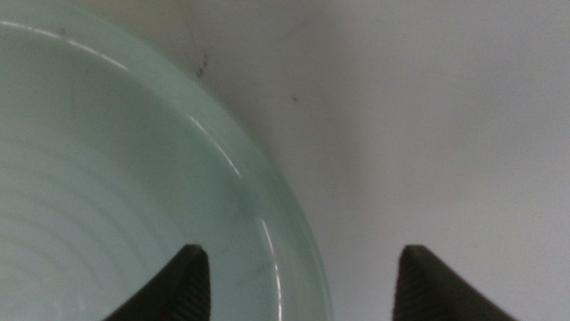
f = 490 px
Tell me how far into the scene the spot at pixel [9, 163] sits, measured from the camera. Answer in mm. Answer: 128
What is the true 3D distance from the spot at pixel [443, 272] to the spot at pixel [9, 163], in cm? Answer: 11.0
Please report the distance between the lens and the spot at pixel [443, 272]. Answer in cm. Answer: 10.2
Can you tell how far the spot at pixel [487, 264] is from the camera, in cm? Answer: 14.1
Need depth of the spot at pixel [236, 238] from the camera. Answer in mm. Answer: 134
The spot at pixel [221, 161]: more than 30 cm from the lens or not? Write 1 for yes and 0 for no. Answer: 0
